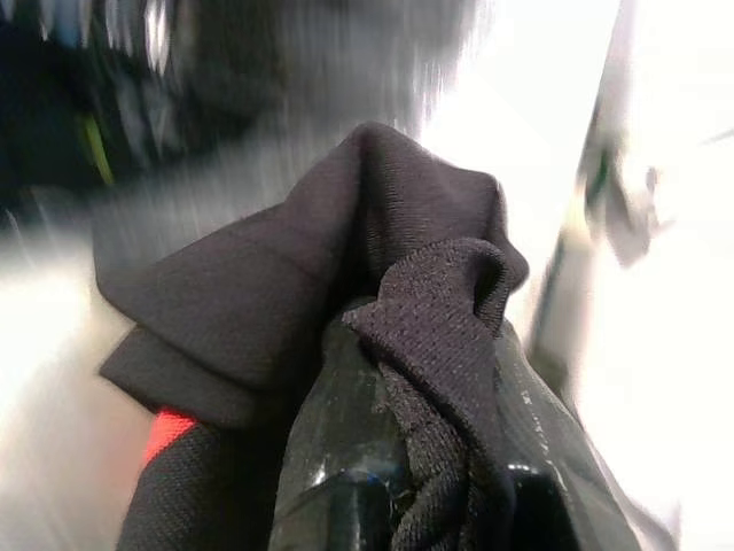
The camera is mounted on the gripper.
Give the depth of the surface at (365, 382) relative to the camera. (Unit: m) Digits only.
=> 0.061
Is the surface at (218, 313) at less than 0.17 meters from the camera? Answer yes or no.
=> Yes.
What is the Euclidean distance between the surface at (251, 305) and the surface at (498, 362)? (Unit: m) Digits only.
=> 0.040
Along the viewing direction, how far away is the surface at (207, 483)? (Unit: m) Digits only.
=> 0.071
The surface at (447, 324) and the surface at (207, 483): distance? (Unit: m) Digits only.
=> 0.045
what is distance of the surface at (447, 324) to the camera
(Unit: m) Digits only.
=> 0.061
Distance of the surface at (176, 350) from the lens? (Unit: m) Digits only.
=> 0.073
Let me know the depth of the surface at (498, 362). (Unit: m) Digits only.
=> 0.064
